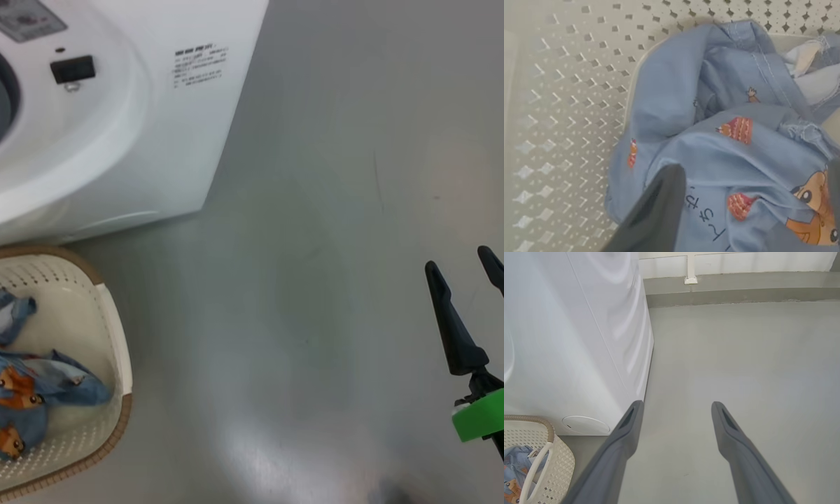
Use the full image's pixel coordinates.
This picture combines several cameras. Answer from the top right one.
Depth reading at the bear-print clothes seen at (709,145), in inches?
around 8.4 inches

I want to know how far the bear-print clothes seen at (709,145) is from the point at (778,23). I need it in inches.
around 3.7 inches

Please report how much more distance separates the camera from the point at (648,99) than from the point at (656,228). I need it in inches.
around 6.0 inches

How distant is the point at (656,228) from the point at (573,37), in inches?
around 6.1 inches

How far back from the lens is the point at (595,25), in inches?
around 8.6 inches

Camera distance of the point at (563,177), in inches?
around 9.2 inches

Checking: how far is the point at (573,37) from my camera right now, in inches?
around 8.4 inches

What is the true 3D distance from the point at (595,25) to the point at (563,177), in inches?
around 3.5 inches

